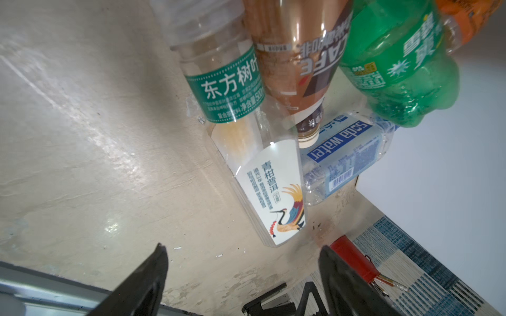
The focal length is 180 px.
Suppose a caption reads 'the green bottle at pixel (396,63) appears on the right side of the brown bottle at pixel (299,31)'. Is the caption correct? Yes
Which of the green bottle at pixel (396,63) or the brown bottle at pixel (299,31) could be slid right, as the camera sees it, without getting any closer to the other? The green bottle
